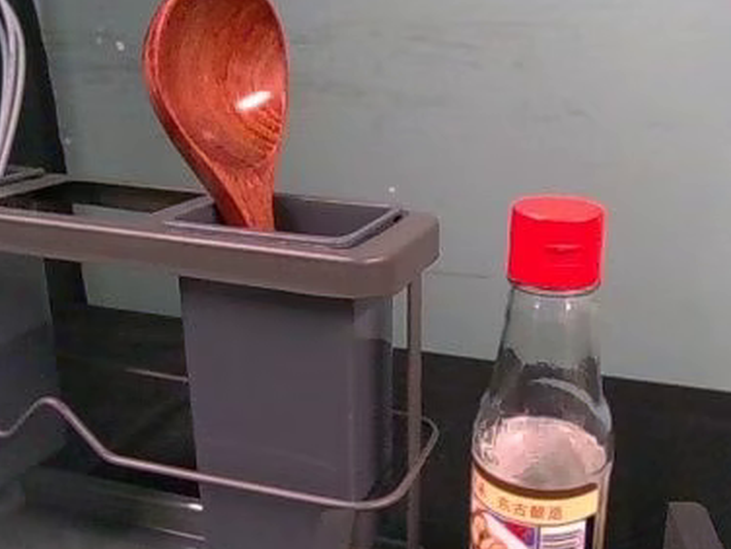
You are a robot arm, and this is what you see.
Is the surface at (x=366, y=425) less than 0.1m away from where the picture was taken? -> No
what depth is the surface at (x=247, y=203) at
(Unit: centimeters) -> I'd estimate 26.2cm.
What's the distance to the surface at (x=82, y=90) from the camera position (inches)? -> Estimated at 36.7in.
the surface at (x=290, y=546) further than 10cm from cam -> Yes
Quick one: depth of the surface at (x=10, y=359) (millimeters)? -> Close to 320mm.
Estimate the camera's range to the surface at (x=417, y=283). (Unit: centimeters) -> Close to 23.9cm.
